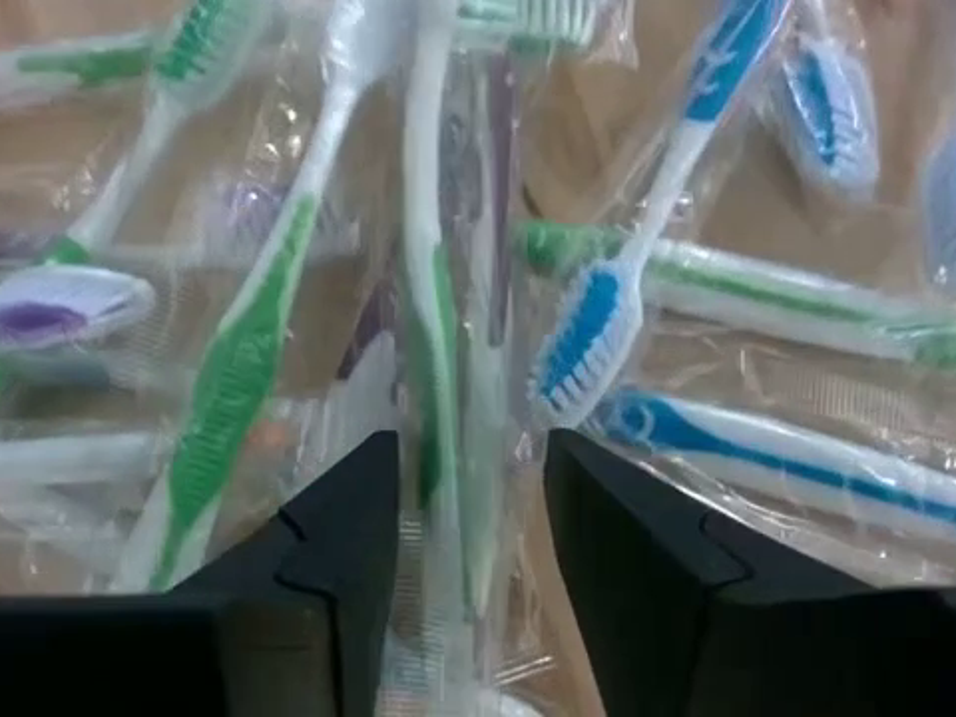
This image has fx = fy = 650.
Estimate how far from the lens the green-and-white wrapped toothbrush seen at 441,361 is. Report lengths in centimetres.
Approximately 11.2cm.
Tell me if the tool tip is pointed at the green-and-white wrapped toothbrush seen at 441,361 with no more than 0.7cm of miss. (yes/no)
No.
